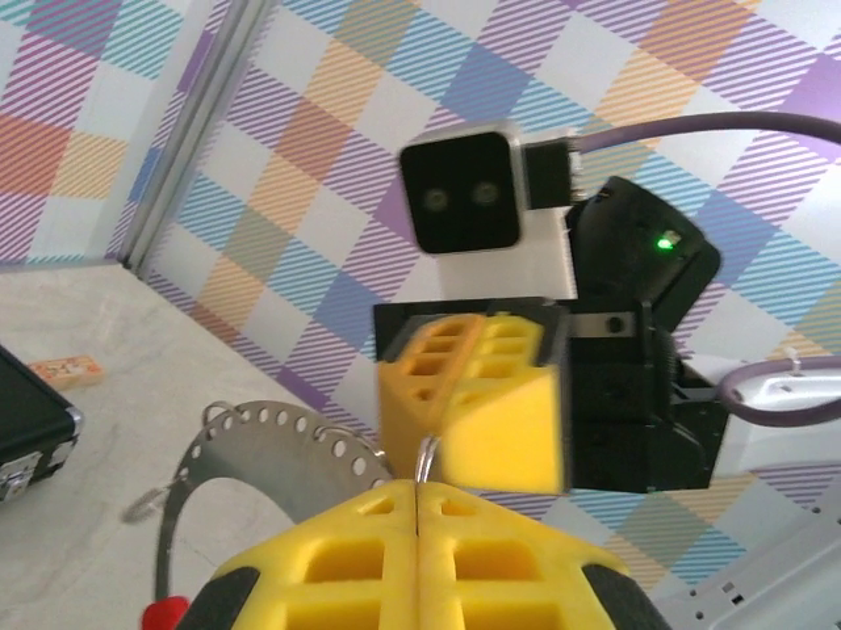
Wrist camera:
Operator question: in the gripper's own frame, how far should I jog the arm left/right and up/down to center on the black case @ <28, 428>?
left 26.1 centimetres, down 14.8 centimetres

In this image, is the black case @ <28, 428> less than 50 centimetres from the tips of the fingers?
yes

